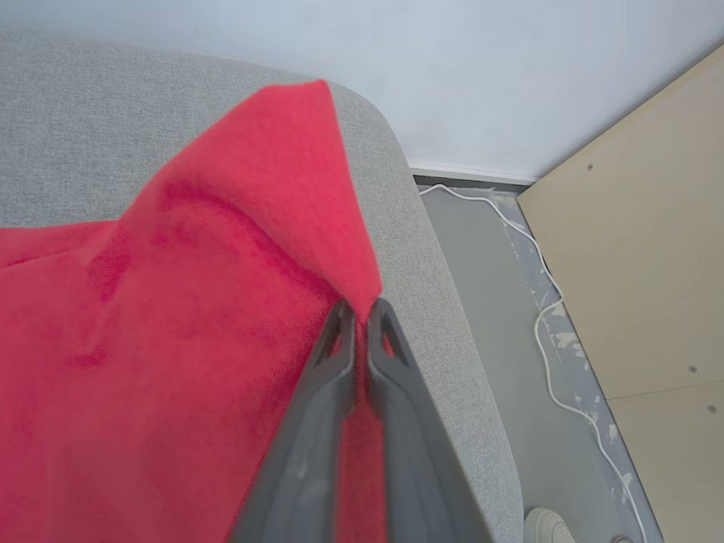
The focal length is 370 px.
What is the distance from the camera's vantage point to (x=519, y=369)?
2.524ft

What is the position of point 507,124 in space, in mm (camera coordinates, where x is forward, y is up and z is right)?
(738, 297, 295)

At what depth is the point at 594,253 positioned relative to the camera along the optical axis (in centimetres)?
85.7

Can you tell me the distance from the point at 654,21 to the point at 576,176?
14.57 inches

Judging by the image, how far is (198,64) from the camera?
1.054 ft

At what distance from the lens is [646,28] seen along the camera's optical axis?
0.581 meters

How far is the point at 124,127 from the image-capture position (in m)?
0.256

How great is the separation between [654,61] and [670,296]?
45.9cm

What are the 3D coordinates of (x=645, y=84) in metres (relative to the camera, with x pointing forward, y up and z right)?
(0.718, 0.382, 0.578)

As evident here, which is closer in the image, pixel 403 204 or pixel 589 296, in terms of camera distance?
pixel 403 204

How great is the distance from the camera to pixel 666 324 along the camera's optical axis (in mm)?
726

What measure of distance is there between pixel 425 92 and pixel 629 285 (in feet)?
2.008

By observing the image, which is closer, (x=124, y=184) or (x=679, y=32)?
(x=124, y=184)

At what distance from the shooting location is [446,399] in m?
0.287

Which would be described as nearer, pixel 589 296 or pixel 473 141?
pixel 473 141

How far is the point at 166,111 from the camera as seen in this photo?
27.9 centimetres

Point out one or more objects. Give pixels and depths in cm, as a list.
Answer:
- bench [44, 114]: 23.6 cm

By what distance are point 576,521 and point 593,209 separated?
0.660 m
